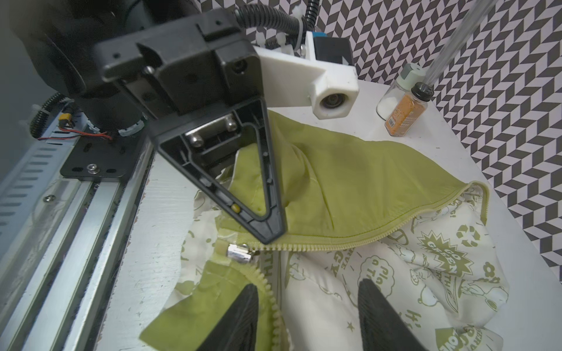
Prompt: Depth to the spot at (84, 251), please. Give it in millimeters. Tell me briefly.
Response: I'd estimate 218 mm.

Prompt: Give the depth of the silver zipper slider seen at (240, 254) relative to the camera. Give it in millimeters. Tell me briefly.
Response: Roughly 124 mm.

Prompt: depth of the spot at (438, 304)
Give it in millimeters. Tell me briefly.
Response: It's 209 mm away.

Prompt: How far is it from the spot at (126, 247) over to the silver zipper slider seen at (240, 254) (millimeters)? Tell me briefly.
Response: About 197 mm apart.

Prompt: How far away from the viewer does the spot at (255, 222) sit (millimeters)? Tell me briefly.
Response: Close to 118 mm.

